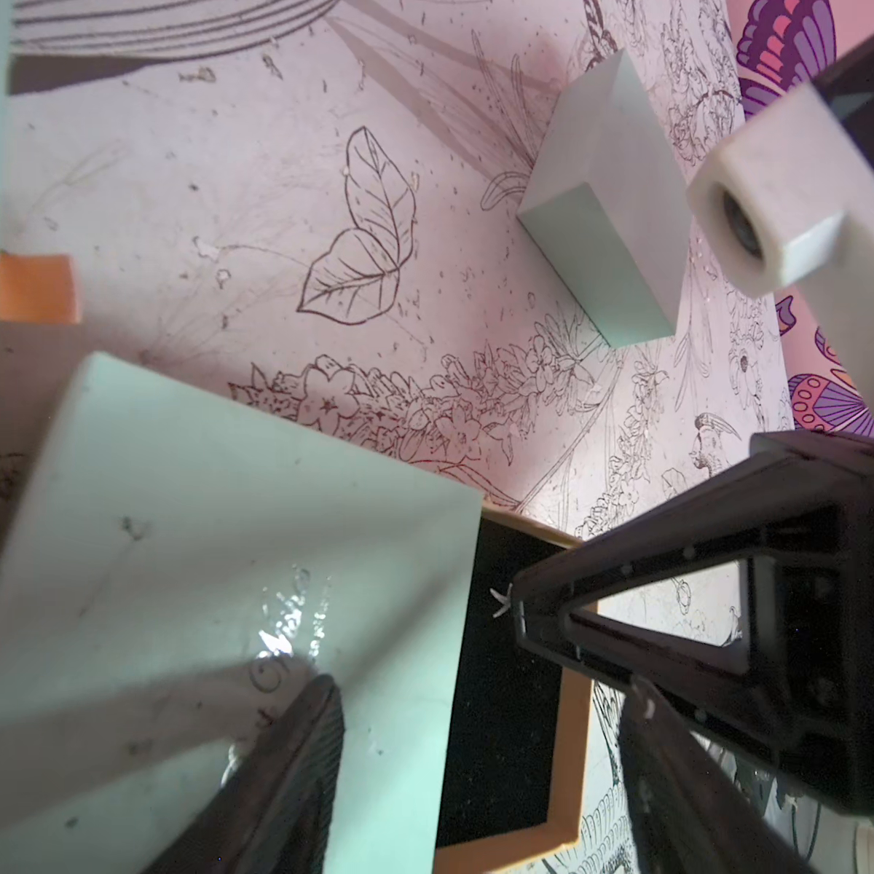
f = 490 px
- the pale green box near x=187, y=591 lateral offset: 1.9 inches left
